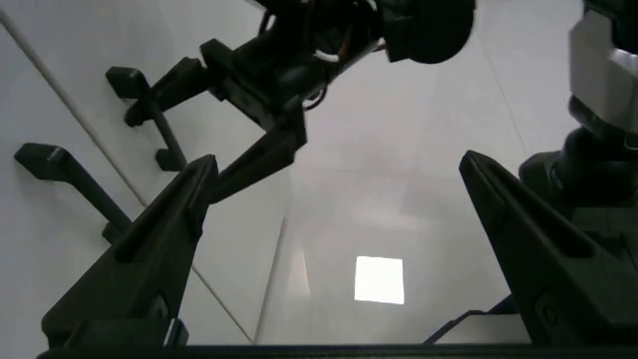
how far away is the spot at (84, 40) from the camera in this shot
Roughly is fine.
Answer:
Its depth is about 9 inches.
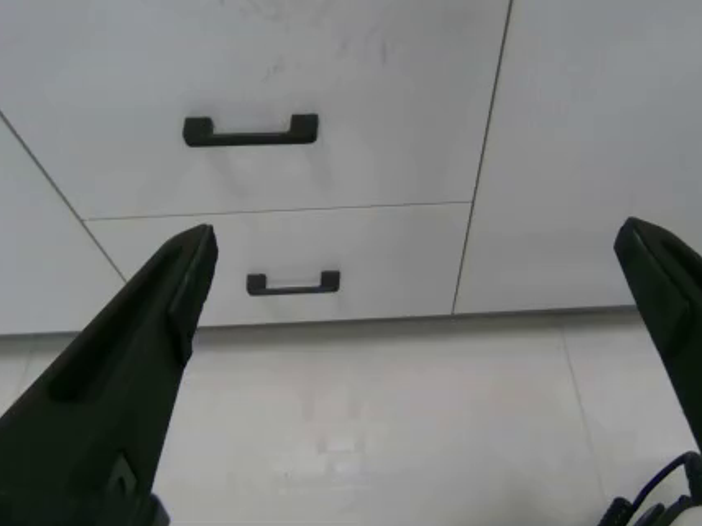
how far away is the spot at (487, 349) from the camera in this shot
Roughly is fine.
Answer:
Its depth is about 29 inches.
